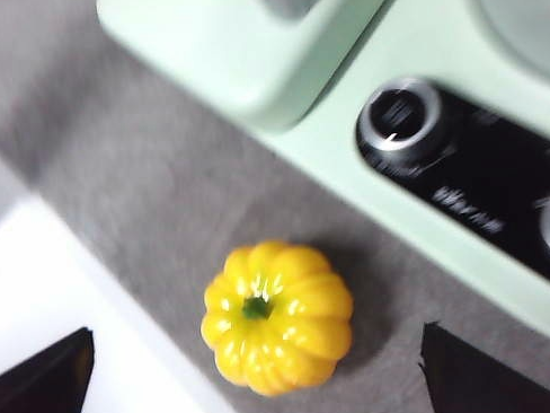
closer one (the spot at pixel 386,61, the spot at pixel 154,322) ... the spot at pixel 386,61
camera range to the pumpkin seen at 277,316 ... 25.2 cm
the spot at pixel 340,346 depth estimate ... 24.9 cm
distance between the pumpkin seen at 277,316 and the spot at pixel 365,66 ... 13.3 cm
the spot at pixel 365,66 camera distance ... 25.9 cm
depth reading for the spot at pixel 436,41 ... 24.6 cm
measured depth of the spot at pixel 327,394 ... 28.3 cm
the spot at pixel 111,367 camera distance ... 34.9 cm
